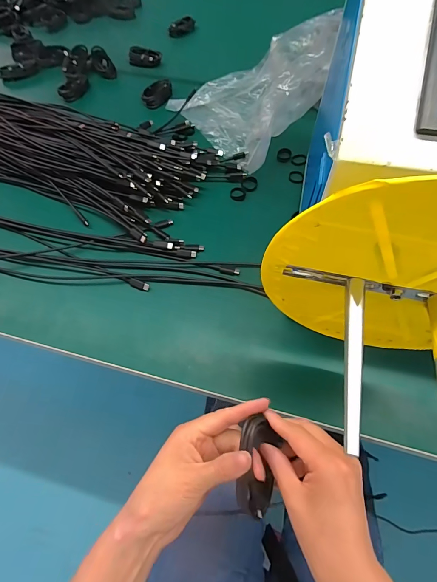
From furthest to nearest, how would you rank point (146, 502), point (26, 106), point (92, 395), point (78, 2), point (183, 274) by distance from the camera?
point (92, 395) → point (78, 2) → point (26, 106) → point (183, 274) → point (146, 502)

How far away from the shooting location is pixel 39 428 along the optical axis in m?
1.417

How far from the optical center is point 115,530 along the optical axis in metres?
0.254

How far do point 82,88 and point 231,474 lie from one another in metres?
0.746

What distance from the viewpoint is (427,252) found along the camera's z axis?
203mm

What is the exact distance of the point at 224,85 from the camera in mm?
609

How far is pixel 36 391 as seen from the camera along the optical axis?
137.8 cm

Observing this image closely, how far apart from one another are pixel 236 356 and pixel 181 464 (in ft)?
0.473

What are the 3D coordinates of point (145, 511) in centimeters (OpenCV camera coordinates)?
(-5.7, 17.1, 25.1)

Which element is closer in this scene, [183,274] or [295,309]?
[295,309]

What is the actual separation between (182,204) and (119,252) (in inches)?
4.82

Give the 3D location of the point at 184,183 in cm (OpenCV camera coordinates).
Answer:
(-5.2, -16.5, 49.9)

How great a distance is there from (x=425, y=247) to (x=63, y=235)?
0.449m

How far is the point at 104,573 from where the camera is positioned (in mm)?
246

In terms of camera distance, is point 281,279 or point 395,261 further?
point 281,279

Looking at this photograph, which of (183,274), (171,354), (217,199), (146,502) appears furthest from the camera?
(217,199)

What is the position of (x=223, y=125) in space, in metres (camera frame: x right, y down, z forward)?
(0.010, -0.297, 0.581)

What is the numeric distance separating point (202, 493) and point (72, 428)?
145.8 cm

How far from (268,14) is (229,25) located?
0.092m

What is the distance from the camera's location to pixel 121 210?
476 millimetres

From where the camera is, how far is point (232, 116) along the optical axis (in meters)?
0.598

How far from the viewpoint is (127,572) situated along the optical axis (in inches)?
9.88

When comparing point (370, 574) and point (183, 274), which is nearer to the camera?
point (370, 574)
